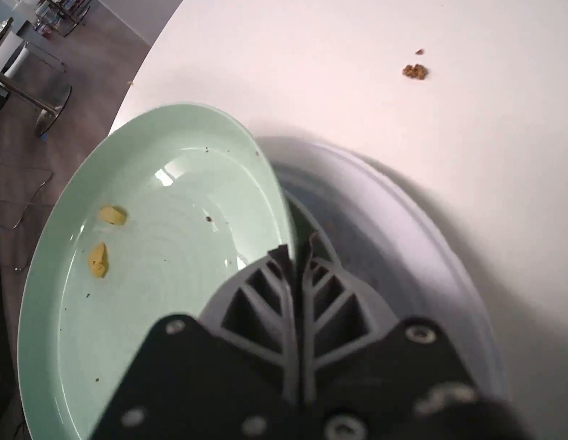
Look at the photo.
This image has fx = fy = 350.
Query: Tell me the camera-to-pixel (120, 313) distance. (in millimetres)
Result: 178 mm
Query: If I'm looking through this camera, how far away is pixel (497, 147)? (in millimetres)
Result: 134 mm
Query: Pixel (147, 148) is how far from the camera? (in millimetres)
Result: 188 mm
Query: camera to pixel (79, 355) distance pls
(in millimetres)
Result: 181 mm
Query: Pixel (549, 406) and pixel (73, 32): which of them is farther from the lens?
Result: pixel (73, 32)
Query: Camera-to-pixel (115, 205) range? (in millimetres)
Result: 200 mm
